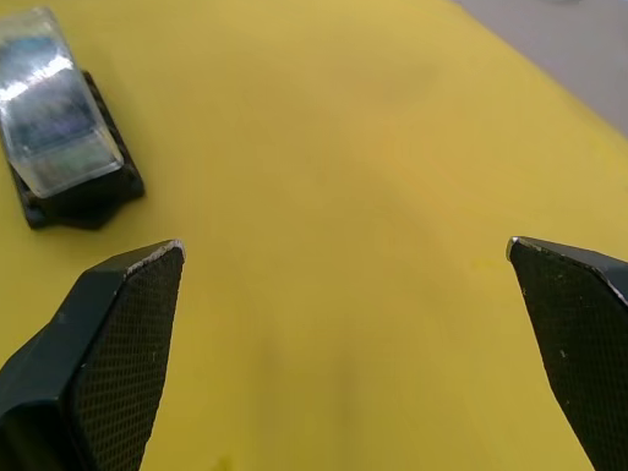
From where the picture was taken, the surface at x=531, y=74 is about 37.6 cm away.
Measured from the camera, the surface at x=156, y=198 is 22.7 cm away.
The surface at x=544, y=351 and the surface at x=149, y=189 sit about 18.9 cm from each other.
The depth at the surface at x=525, y=292 is 10.0 cm.
Of the surface at x=149, y=189 and the surface at x=75, y=166, nearest the camera position is the surface at x=75, y=166.
Of the surface at x=544, y=351 and the surface at x=112, y=340, the lower depth value goes to the surface at x=112, y=340.
